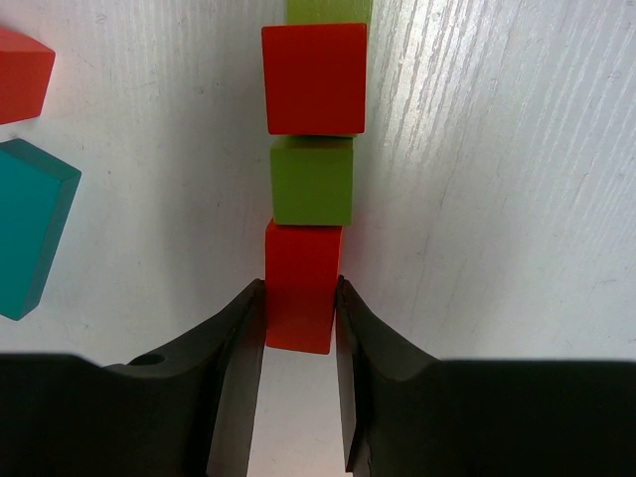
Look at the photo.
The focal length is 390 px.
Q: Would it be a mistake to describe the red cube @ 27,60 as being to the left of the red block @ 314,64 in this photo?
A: no
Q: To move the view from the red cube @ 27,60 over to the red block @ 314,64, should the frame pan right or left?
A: right
